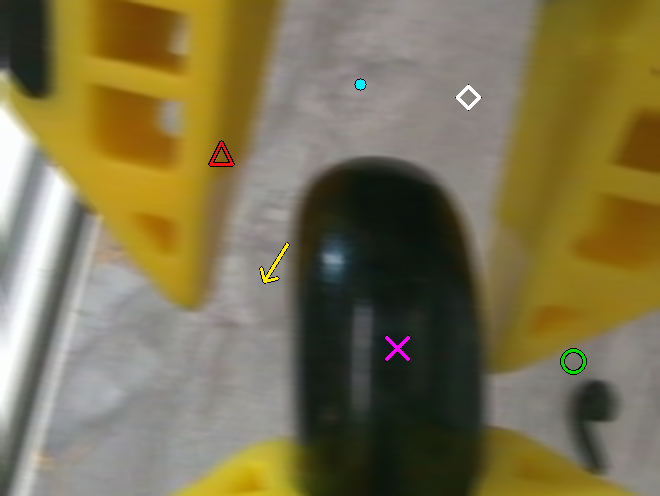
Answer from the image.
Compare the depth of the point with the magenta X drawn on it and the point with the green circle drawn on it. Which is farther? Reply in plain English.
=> Of the pair the point with the magenta X drawn on it and the point with the green circle drawn on it, the one farther out is the point with the green circle drawn on it.
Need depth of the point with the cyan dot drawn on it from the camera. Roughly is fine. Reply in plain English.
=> Seen from the camera, the point with the cyan dot drawn on it lies at a depth of 12 inches.
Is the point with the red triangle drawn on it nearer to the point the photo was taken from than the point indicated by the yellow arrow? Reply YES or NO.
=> YES
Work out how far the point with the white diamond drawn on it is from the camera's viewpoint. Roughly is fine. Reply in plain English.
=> The distance from the camera to the point with the white diamond drawn on it comes out to 12 inches.
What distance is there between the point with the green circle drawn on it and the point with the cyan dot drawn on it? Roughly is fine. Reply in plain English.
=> Straight-line distance, the point with the green circle drawn on it to the point with the cyan dot drawn on it: 5 inches.
